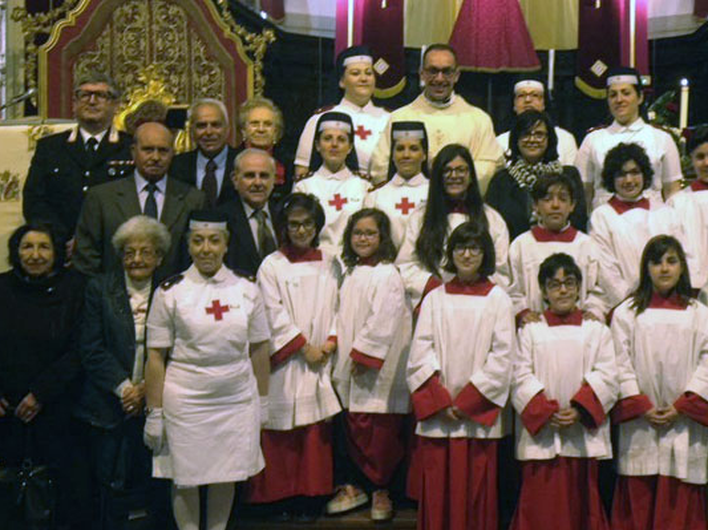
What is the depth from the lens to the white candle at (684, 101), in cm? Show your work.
Edge pixels: (684, 77), (683, 129)
Physical span across the view ≈ 31.9 cm
Span in pixels = √((684 - 683)² + (129 - 77)²) = 52 px
Focal length ≈ 1060 px
Distance = focal length × physical span / span in pixels = 1060 × 31.9 / 52 = 650.3 cm
